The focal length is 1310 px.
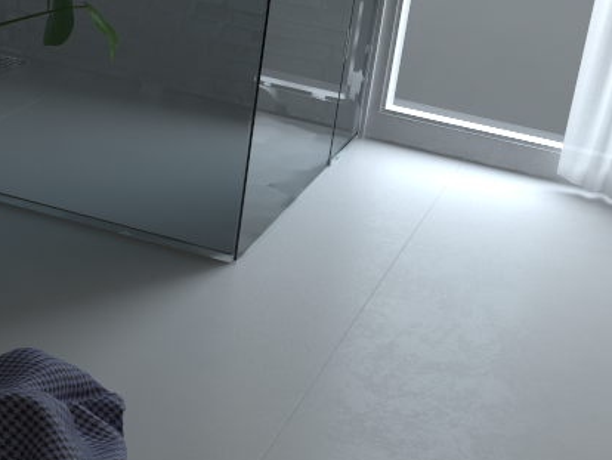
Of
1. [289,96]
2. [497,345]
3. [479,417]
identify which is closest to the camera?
[479,417]

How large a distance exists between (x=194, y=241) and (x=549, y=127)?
4.77ft

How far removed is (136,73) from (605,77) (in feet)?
5.04

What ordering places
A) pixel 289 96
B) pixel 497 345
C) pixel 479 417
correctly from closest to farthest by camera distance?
pixel 479 417, pixel 497 345, pixel 289 96

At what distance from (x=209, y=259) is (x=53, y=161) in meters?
0.49

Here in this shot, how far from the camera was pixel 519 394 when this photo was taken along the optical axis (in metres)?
2.91

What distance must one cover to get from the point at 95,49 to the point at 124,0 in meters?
0.15

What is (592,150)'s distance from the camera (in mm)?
4124

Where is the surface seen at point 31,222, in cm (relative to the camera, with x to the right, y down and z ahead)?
(-72, -2, 338)

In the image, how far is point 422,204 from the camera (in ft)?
12.8

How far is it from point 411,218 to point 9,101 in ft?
3.91

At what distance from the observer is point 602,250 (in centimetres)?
375

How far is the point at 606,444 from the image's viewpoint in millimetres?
2764

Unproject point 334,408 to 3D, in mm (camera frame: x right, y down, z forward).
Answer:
(59, 373, 2738)

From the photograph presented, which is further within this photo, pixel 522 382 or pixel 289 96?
pixel 289 96

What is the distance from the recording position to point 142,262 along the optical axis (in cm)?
326

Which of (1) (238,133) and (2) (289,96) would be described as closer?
(1) (238,133)

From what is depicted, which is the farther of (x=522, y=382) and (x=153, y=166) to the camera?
(x=153, y=166)

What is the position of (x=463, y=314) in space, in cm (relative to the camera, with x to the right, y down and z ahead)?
(39, 21, 324)

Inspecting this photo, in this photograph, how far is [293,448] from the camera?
2575 millimetres

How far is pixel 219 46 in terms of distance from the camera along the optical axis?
3.14 meters

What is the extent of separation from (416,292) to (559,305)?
1.23ft

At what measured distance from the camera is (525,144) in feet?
13.9
